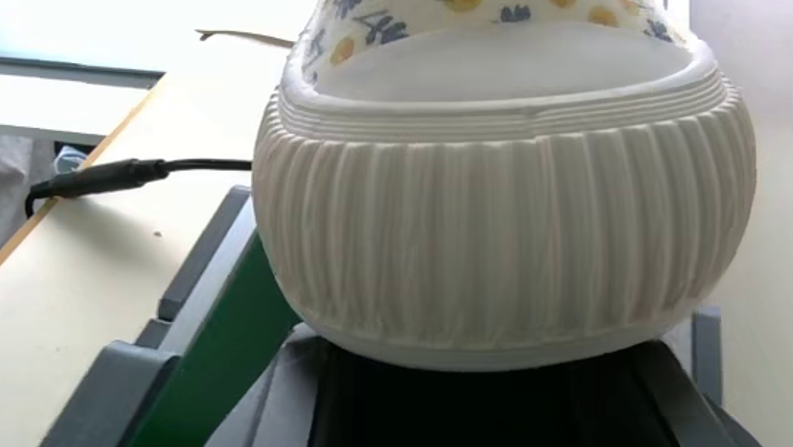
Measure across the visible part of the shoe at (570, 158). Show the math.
Actual size ≈ 6.2 cm
Edges: (254, 158), (754, 158)
Size in pixels = 754 - 254 = 500 px
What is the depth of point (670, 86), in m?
0.07
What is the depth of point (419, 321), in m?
0.06
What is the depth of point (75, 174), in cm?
23.1
